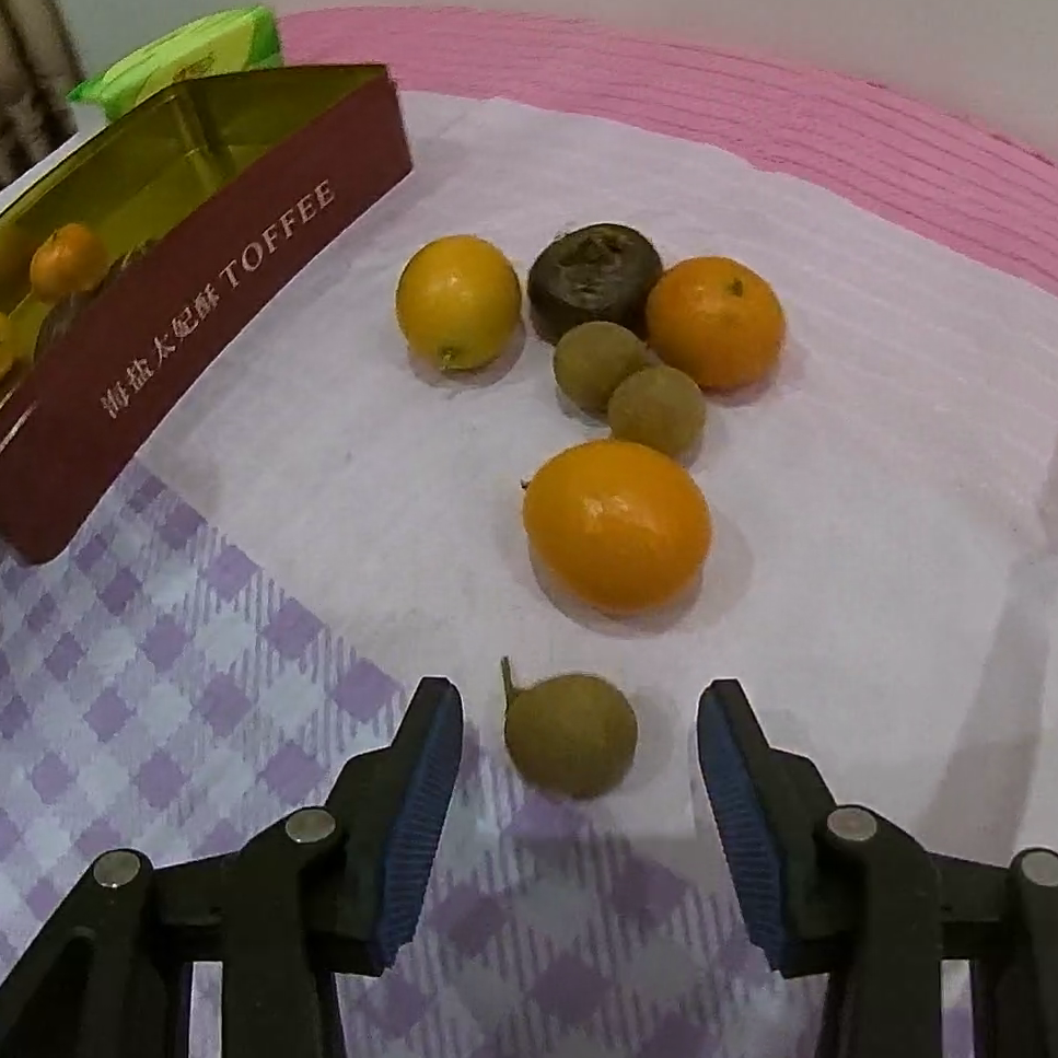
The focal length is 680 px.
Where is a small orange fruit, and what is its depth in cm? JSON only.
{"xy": [712, 313], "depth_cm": 16.8}
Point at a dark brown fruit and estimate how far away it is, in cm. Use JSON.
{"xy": [596, 274], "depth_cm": 18.7}
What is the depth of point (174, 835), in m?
0.13
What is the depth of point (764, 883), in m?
0.07
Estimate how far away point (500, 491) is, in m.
0.17
